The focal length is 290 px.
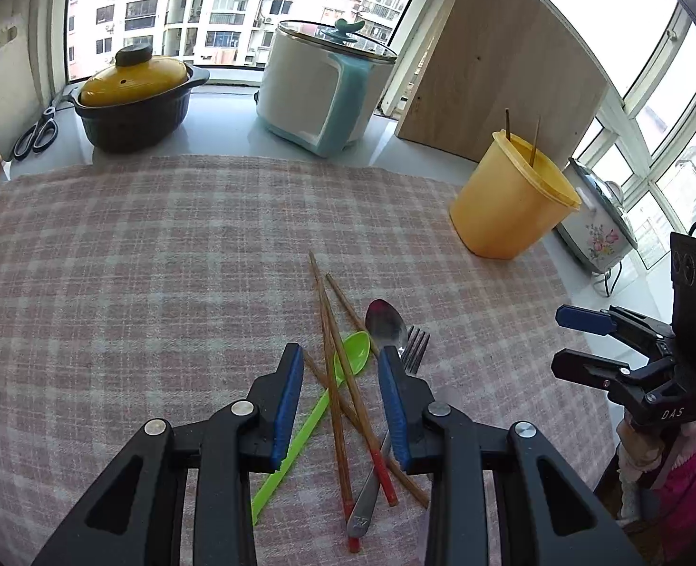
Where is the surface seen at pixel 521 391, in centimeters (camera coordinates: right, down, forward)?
(19.6, 12.2, 27.2)

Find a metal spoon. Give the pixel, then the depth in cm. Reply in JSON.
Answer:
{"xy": [385, 321], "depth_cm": 24.0}

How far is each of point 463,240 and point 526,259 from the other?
0.145 meters

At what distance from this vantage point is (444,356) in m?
0.262

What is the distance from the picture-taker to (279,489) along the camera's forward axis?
0.519ft

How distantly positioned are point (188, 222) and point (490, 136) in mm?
581

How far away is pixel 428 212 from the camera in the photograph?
0.370 metres

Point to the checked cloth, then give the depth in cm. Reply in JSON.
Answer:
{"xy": [147, 263], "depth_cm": 20.5}

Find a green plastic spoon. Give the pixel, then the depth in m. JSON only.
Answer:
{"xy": [352, 354], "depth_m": 0.226}

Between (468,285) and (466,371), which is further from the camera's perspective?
(468,285)

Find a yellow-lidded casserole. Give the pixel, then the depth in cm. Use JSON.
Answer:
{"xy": [135, 102], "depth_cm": 20.1}

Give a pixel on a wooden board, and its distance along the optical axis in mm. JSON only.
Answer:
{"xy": [500, 69], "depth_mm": 382}

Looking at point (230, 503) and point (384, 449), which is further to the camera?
point (384, 449)

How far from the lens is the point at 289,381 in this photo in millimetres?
93

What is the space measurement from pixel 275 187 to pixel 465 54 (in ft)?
1.327

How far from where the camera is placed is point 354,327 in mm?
245

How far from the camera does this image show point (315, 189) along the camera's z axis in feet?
1.045

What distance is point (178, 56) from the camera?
33.8 centimetres

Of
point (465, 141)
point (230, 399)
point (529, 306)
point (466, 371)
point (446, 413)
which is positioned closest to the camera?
point (446, 413)

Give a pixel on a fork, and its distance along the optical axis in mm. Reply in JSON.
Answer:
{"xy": [415, 347], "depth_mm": 249}

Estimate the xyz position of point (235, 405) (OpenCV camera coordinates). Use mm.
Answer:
(-33, 37, 77)

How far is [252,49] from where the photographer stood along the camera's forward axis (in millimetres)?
379

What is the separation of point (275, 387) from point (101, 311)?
188 mm
